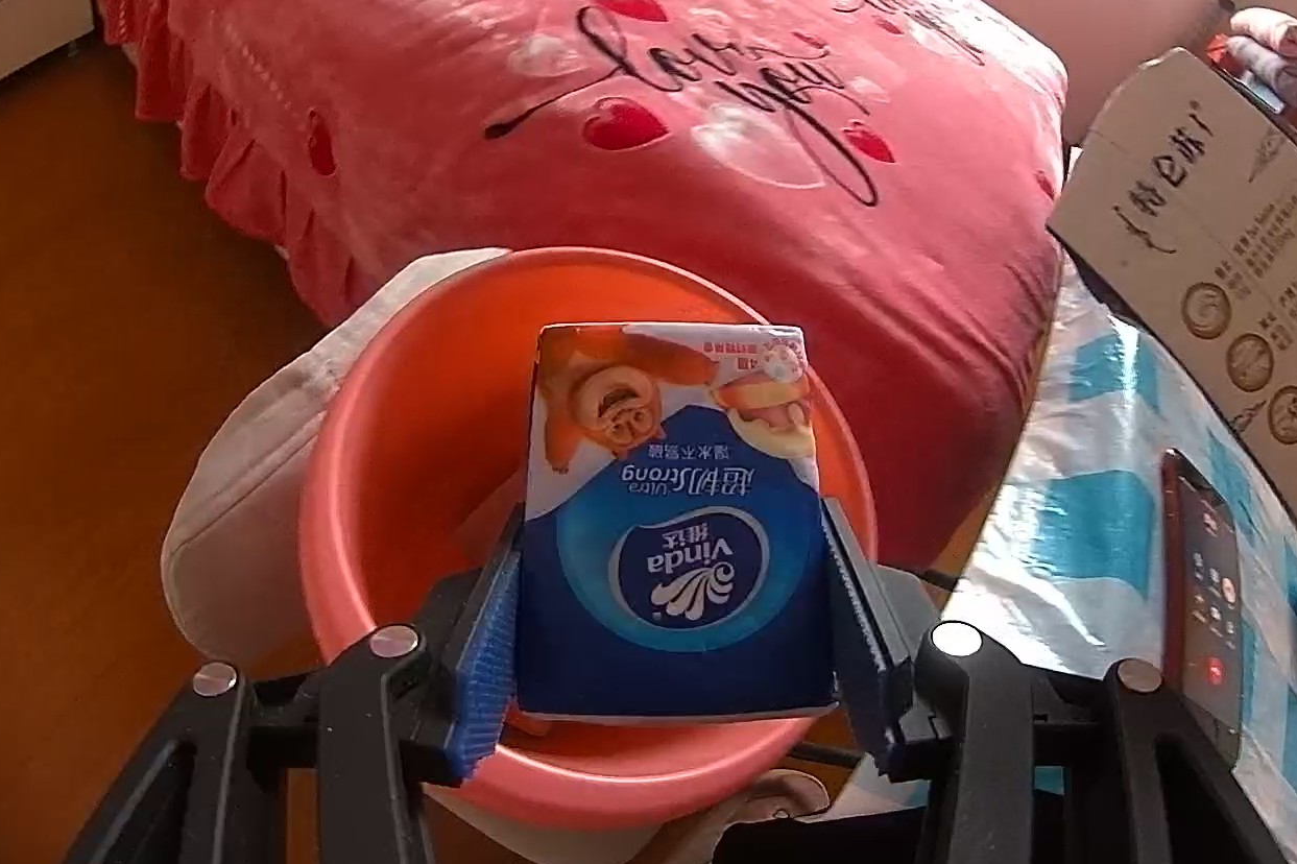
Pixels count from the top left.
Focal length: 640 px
Prompt: To reach the phone starting at the blue tissue pack, which would be the wrong way to move in the image, left or right?
Response: left

Prompt: Which way should I push the phone to get it farther from the blue tissue pack: left or right, from the camera's view?
Response: right

Prompt: With depth measured from the camera, does `depth(the blue tissue pack) < depth(the phone)` hold?
Response: yes

